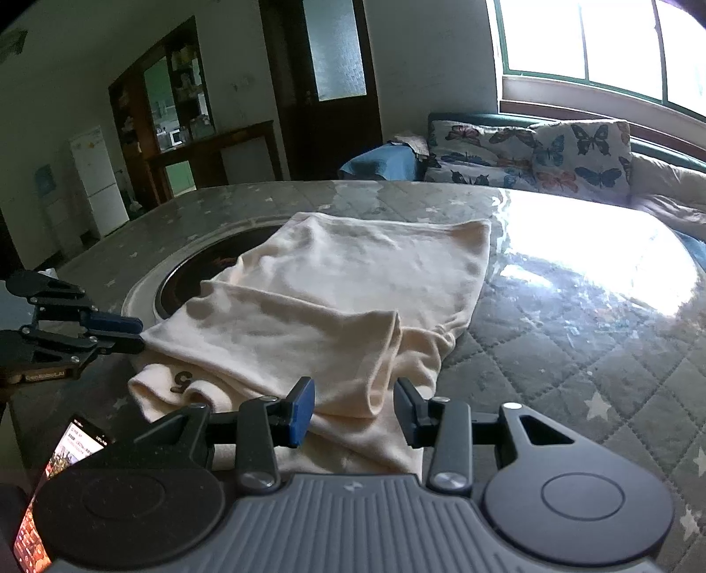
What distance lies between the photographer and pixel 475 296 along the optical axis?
25.8cm

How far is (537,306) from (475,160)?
5.145 feet

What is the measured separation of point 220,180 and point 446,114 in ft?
7.283

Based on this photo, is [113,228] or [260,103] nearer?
[260,103]

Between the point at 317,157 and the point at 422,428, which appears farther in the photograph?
the point at 317,157

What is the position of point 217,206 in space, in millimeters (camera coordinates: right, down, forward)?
(-311, -223, 662)

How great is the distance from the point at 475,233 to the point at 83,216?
15.755 ft

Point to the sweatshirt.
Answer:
(336, 299)

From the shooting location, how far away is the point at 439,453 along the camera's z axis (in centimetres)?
6.5

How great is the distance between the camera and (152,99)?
323.2 centimetres

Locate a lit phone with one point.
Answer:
[57, 463]

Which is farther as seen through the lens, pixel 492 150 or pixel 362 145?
pixel 362 145

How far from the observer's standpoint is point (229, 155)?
8.753 ft

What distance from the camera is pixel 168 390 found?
204 mm

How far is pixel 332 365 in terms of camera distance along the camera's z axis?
0.671 feet

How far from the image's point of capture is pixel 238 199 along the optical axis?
0.671 m

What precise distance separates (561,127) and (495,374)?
5.709ft

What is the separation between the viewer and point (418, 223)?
0.394 m

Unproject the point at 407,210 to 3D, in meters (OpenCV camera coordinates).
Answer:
(0.075, -0.138, 0.459)
